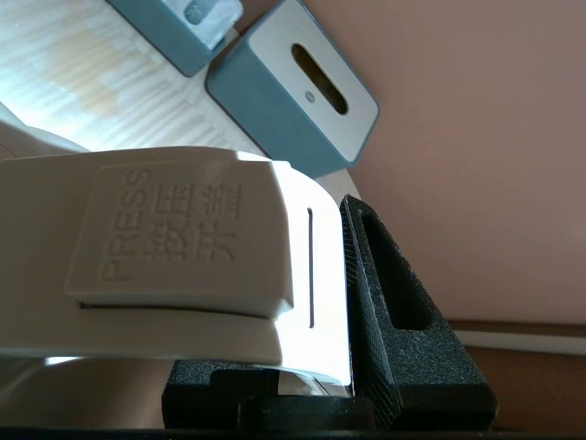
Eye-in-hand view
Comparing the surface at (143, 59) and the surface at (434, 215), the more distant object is the surface at (434, 215).
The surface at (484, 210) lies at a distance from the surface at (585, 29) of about 254 mm.
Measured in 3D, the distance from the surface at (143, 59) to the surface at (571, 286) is 653 mm.
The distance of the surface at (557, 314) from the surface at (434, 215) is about 284 mm.
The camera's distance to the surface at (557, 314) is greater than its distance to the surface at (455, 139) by 183 mm.
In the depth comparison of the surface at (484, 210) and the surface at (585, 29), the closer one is the surface at (585, 29).
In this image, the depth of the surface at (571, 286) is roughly 600 mm.
